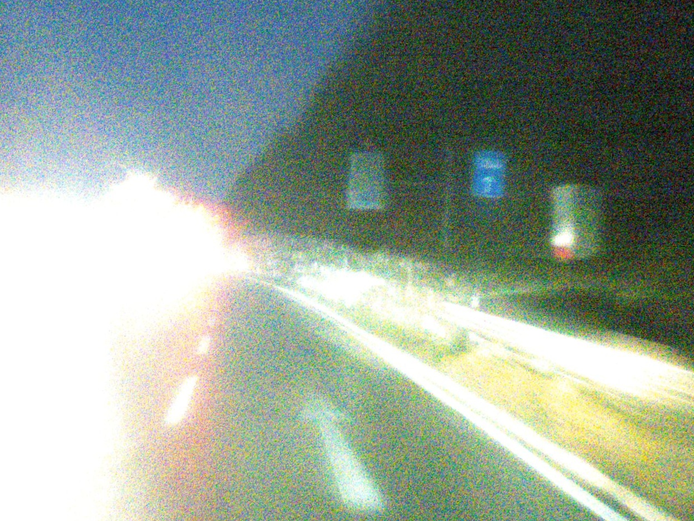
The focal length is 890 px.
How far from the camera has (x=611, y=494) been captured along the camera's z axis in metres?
5.96

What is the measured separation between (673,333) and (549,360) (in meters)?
1.65

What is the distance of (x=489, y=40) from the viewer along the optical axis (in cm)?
1303

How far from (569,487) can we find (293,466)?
1.94 meters

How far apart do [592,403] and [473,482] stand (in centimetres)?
142

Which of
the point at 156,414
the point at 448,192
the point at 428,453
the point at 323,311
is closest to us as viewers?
the point at 428,453

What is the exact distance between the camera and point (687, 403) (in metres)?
5.92

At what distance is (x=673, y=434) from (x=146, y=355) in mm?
9137

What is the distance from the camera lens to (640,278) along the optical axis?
12073 mm

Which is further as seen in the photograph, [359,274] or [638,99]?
[359,274]

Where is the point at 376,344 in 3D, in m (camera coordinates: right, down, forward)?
(0.52, 1.39, 15.62)

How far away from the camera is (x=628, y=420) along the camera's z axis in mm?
6439

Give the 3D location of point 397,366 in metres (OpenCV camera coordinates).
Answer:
(0.74, 1.51, 13.32)

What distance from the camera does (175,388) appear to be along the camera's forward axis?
1001cm

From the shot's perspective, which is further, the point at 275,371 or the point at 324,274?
the point at 324,274

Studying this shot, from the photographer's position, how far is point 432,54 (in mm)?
13034

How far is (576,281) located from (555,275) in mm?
357

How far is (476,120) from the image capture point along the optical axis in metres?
13.2

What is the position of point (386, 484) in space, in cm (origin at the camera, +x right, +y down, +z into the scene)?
(27, 146, 613)

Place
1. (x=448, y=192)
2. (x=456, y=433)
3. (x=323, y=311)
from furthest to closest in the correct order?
(x=323, y=311)
(x=448, y=192)
(x=456, y=433)

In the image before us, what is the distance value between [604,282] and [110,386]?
6.74 meters

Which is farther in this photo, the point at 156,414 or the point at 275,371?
the point at 275,371

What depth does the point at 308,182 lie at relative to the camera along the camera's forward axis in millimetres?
63628
